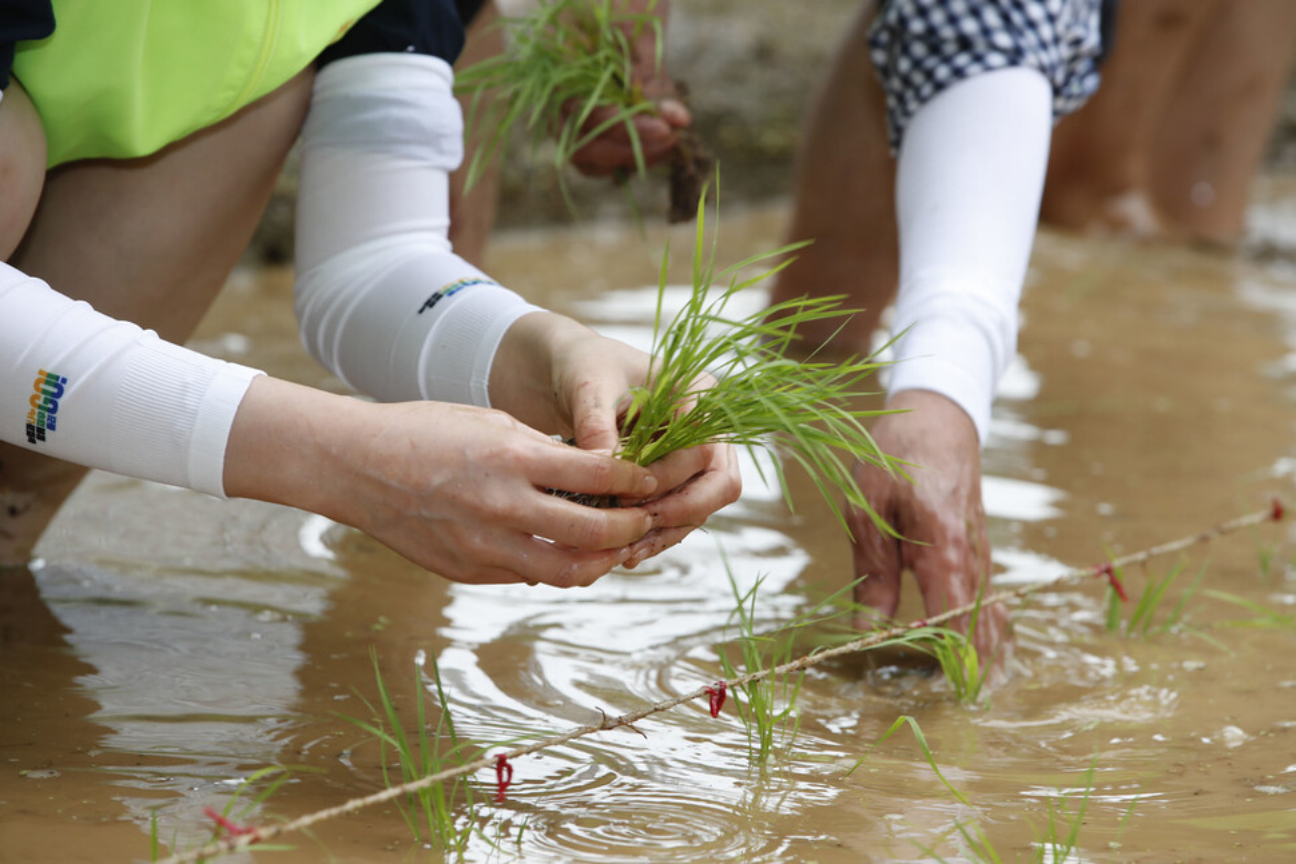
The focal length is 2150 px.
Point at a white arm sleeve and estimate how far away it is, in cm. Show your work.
Pixel: (967, 233)
Opposite edges: (946, 395), (992, 72)
Apparent size = sqrt((992 - 946)^2 + (395 - 72)^2) = 326 px
Physical size ≈ 19.0 cm
Distance = focal length * physical size / apparent size = 2150 * 19.0 / 326 = 125.3 cm
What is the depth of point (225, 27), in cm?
106.8
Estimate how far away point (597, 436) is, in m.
0.967
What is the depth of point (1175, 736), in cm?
105.1
